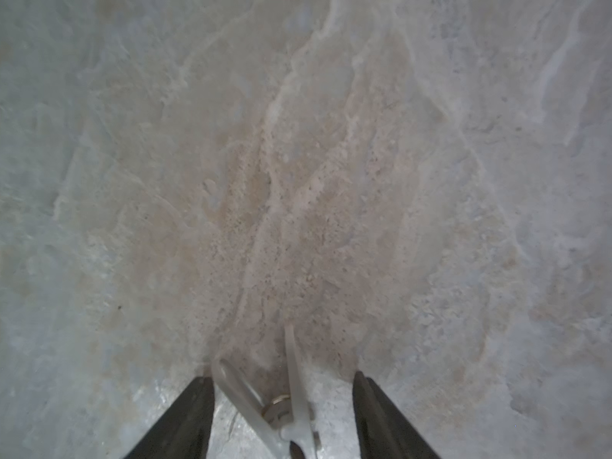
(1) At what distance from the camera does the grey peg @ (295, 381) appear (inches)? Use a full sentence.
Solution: From the lens, the grey peg @ (295, 381) is about 3.7 inches away.
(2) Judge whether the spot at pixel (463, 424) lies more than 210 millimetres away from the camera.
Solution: No.
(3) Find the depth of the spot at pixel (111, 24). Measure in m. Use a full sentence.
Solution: The spot at pixel (111, 24) lies at roughly 0.079 metres from the camera.
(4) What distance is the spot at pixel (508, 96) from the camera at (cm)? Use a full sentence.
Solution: The spot at pixel (508, 96) lies at roughly 9.5 centimetres from the camera.
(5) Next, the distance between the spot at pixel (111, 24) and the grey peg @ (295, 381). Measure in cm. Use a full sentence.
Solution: As the crow flies, the spot at pixel (111, 24) to the grey peg @ (295, 381) is 12.9 centimetres.
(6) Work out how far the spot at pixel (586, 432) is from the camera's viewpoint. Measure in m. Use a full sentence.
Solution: From the lens, the spot at pixel (586, 432) is about 0.109 metres away.
